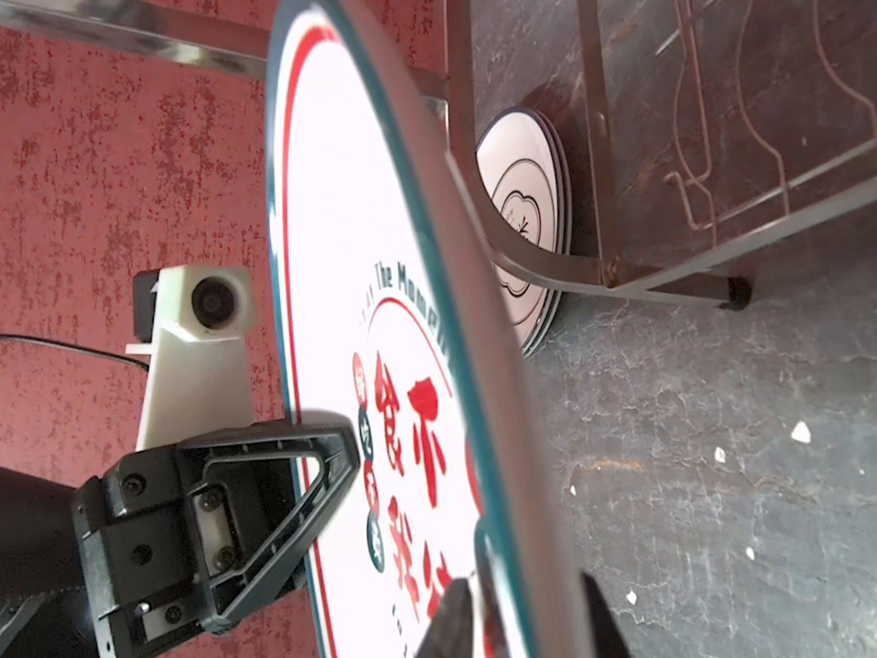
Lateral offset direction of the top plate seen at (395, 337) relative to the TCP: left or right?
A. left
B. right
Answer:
A
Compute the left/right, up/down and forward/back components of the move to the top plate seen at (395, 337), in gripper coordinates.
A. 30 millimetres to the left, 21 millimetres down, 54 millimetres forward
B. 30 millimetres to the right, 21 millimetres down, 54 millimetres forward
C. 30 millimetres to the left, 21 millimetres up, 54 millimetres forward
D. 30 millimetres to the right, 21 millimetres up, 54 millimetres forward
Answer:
C
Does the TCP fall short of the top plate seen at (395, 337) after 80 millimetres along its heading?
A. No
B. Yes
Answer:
A
